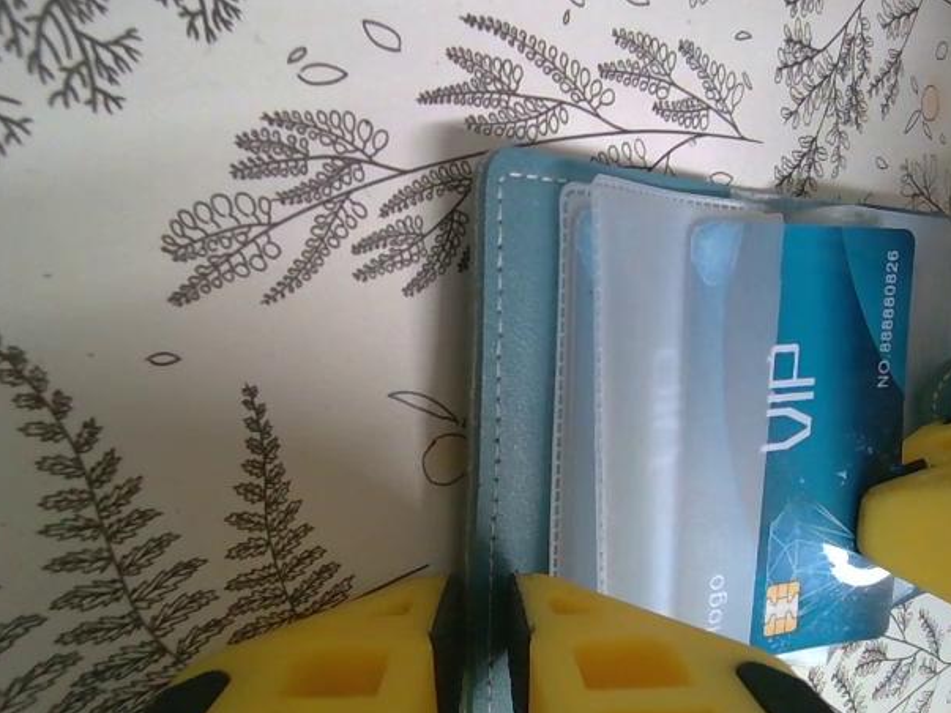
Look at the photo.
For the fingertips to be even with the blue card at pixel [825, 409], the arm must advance 4 cm.
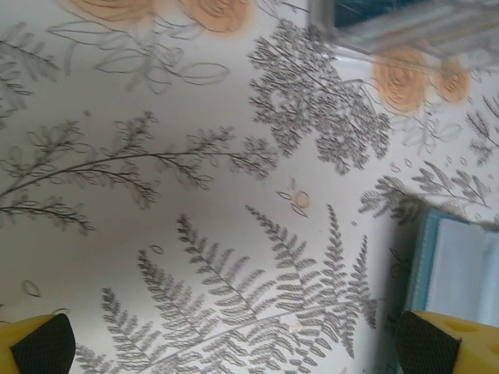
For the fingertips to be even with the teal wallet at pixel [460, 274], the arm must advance 8 cm.
